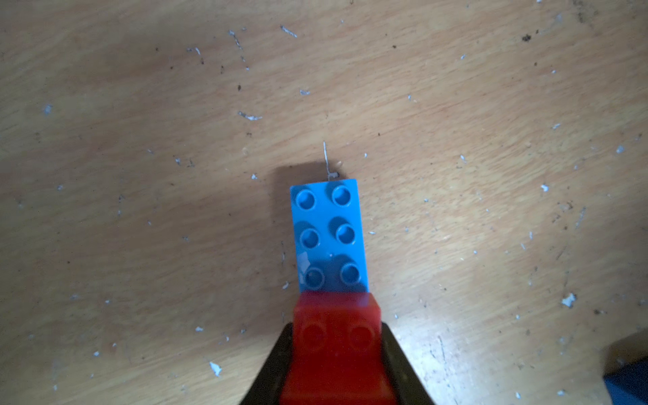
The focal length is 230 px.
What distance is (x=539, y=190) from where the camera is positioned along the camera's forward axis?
123 mm

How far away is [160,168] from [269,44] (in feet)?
0.281

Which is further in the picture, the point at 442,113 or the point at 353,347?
the point at 442,113

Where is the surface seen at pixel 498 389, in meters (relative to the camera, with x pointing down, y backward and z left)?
(0.091, -0.119, -0.088)

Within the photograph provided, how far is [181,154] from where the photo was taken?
0.121m

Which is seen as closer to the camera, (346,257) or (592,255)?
(346,257)

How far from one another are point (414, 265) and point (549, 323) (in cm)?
7.7

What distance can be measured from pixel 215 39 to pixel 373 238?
5.19 inches

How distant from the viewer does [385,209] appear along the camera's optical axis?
0.121 m

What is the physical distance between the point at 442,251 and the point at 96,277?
0.596ft

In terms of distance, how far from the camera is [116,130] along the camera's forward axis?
4.74 inches

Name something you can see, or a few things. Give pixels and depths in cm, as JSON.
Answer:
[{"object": "red brick", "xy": [336, 343], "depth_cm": 7.6}, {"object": "light blue oblong brick", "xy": [327, 234], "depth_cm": 9.4}]

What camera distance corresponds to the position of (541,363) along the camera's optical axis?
120 millimetres

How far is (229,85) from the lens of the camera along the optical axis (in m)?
0.122

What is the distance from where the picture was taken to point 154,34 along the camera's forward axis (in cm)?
12.3

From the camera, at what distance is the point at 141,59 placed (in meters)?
0.122

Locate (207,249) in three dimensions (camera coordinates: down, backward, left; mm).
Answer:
(22, -119, 65)
